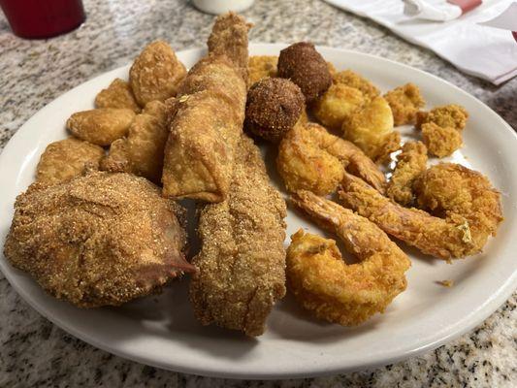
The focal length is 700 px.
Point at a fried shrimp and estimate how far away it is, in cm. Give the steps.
Position in the image: (441, 199)
Opposite edges: (342, 201), (501, 216)
Span in pixels = sqrt((501 - 342)**2 + (216 - 201)**2) = 160 px
Real span ~ 8.8 cm
Depth = focal length * real span / span in pixels = 700 * 8.8 / 160 = 38.5 cm
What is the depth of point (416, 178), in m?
0.41
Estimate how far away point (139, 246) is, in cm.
32.2
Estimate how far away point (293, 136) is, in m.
0.42
